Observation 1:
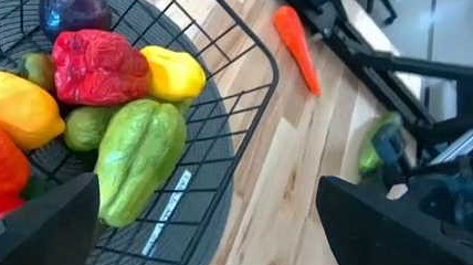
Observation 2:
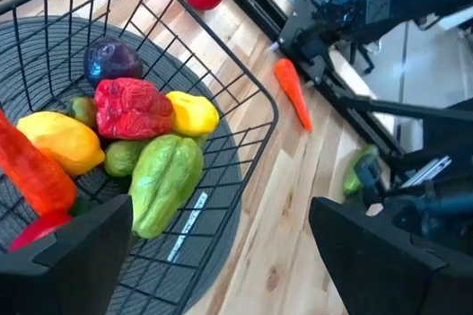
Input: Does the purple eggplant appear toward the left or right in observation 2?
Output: left
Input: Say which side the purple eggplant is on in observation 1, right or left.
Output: left
